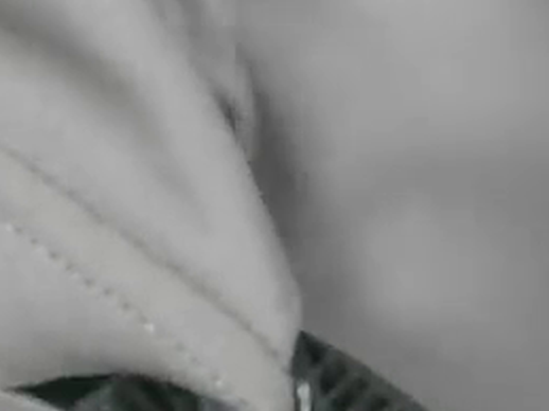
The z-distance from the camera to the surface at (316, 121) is 14.8 cm.
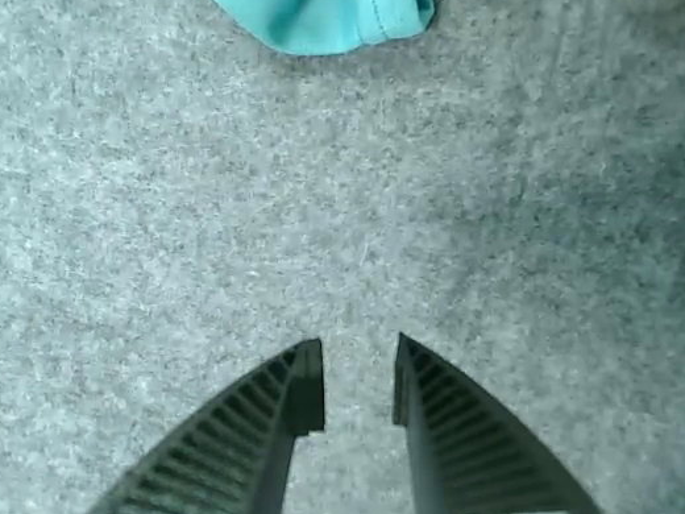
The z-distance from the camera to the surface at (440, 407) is 10.9 cm.
